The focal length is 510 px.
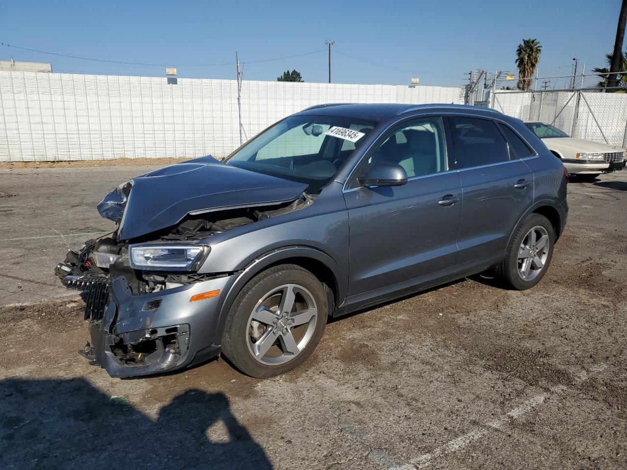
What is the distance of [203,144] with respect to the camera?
19375 millimetres

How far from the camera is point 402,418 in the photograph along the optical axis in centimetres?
309

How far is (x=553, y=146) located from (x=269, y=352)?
12002 millimetres

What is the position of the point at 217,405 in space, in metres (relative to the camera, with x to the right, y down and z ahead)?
(-0.60, 1.07, 3.21)

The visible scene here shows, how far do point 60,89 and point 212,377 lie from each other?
1633 centimetres

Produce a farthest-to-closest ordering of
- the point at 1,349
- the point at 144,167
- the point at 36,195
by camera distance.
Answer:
1. the point at 144,167
2. the point at 36,195
3. the point at 1,349

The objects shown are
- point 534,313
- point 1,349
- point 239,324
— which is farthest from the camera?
point 534,313

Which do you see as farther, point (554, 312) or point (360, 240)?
point (554, 312)

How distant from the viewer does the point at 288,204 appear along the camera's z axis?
3.58m

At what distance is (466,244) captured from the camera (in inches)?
178

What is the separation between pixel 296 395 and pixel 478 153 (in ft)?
9.01

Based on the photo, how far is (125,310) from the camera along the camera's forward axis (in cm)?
307

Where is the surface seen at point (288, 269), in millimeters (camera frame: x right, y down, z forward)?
(-167, 233, 3441)

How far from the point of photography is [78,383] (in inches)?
136

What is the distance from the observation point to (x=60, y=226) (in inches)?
302

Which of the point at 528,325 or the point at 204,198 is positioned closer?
the point at 204,198

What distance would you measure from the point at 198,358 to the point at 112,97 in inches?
655

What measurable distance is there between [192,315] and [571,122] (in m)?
22.1

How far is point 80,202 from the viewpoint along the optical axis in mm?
9805

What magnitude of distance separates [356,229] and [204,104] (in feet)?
54.3

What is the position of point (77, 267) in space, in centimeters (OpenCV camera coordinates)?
(-180, 25, 389)

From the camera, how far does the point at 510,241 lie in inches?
194

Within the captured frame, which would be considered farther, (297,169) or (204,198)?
(297,169)
